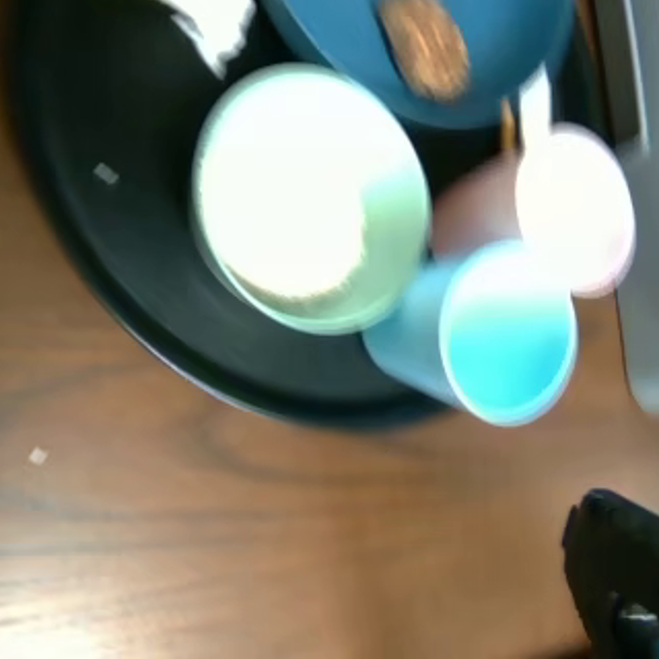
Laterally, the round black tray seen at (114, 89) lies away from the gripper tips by 0.068 m left.
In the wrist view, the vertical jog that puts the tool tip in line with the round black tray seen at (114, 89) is 0.018 m up.
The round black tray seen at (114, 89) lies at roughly 0.317 m from the camera.
